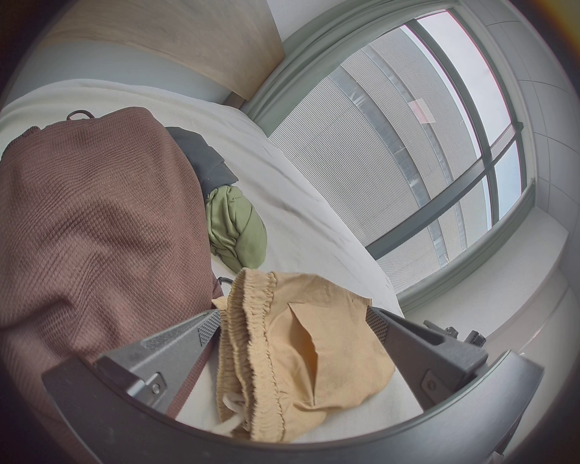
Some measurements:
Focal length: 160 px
**How far away from the viewer does the surface at <307, 200> sit? (in meters)**
0.666 metres

**Give me the range from the camera to the surface at <198, 278>. (in meters)**
0.124 metres

**Which is farther out, the surface at <192, 265> or the surface at <318, 162>?**
the surface at <318, 162>

**The surface at <388, 225> vs the surface at <408, 161>: is the first one nearer the camera? Return a boolean.**
false

**What is the direct line distance between the surface at <307, 200> and the surface at <388, 225>? (in meters)**
1.079 metres

**Using depth, how far is the surface at <318, 162> from the surface at <366, 231>? (in meters)**
0.777 metres

**What is the direct line distance between the surface at <408, 161> and the surface at <192, 265>? (in meters)**
1.493 metres

**please estimate depth for the surface at <366, 231>
(in meters)**
1.374 metres

